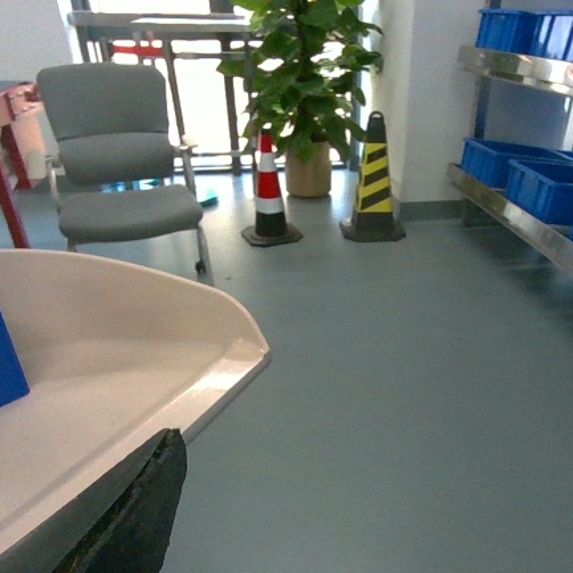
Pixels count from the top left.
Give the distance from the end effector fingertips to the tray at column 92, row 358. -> 232 millimeters.
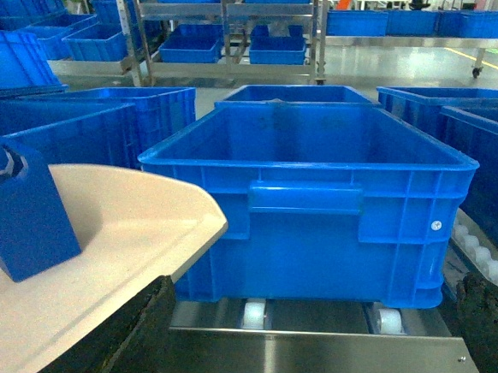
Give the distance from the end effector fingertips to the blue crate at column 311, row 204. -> 214 millimeters.
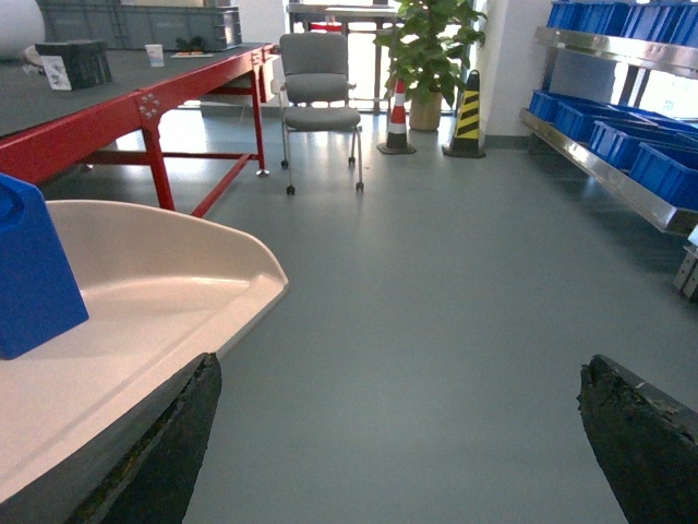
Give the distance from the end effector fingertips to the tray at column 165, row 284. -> 233 millimeters.
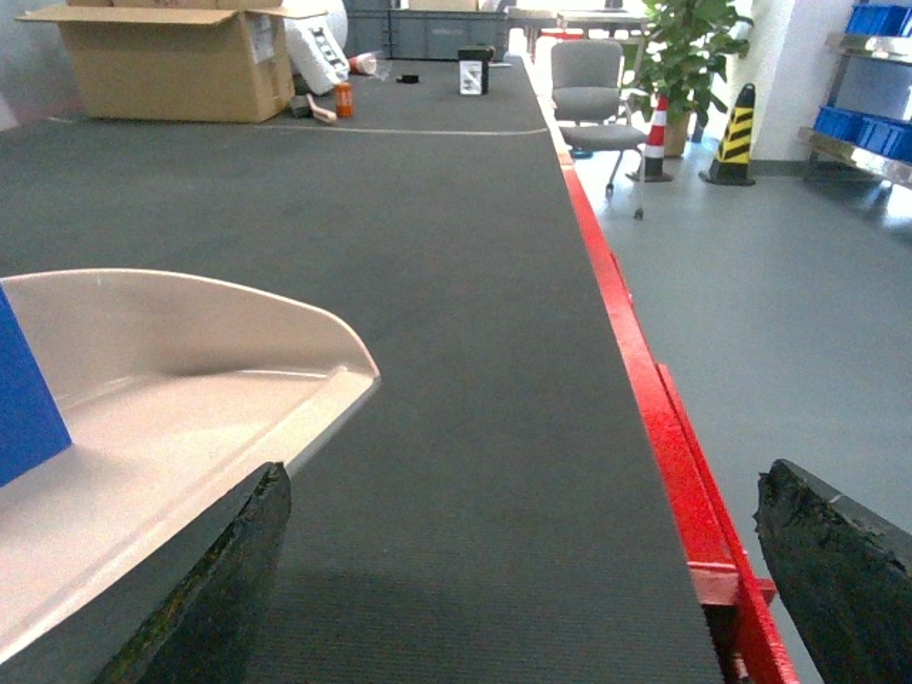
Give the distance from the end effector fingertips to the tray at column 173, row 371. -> 263 millimeters.
